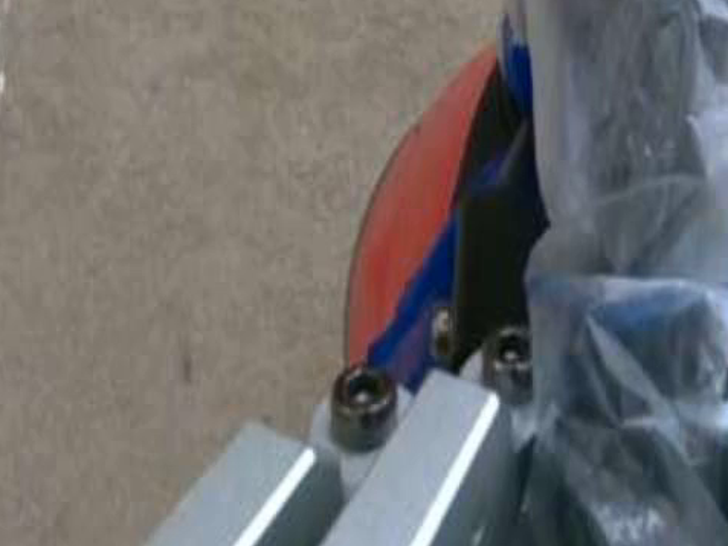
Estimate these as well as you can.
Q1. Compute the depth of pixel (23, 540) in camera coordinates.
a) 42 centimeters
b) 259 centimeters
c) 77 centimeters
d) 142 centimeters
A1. a

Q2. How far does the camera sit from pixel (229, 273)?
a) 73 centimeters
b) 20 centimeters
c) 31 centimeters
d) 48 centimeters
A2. d

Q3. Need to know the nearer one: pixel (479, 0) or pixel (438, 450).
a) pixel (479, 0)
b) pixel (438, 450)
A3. b

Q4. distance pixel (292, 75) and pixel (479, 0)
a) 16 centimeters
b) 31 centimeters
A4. a

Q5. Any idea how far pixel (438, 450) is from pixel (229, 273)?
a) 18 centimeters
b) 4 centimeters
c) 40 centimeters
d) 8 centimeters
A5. c

